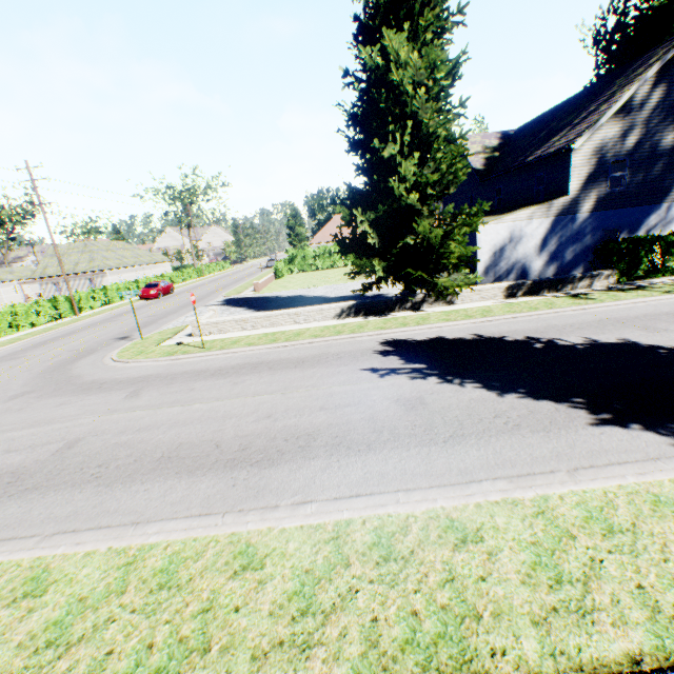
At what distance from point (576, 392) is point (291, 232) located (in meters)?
56.5

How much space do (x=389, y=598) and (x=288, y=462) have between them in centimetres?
300

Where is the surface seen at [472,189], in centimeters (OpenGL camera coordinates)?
(1186, 1297, -2955)

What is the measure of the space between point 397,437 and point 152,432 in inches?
221

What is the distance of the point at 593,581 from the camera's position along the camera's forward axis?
3.47 meters

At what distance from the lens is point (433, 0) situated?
41.6ft

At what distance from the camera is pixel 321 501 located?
16.9 feet

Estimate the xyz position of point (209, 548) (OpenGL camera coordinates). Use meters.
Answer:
(-1.68, -2.78, -4.43)

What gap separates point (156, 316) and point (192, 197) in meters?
58.7

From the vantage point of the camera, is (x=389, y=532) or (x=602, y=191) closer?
(x=389, y=532)

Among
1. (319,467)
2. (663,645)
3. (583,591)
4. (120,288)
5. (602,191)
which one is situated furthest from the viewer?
(120,288)

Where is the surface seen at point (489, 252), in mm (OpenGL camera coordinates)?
(8551, 4764, -18938)

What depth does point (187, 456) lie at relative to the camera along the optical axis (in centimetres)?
671

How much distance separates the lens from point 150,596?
389 cm

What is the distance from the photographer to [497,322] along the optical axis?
12891mm

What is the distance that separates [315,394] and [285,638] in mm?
5611

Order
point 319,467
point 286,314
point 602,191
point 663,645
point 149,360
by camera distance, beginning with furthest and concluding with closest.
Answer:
point 602,191 → point 286,314 → point 149,360 → point 319,467 → point 663,645

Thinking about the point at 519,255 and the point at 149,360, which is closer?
the point at 149,360

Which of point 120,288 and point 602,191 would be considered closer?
point 602,191

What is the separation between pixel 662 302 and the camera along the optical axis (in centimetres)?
1284

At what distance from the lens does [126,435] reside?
25.6 ft

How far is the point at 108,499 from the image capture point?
18.9ft

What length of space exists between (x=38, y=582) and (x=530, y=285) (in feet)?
59.9
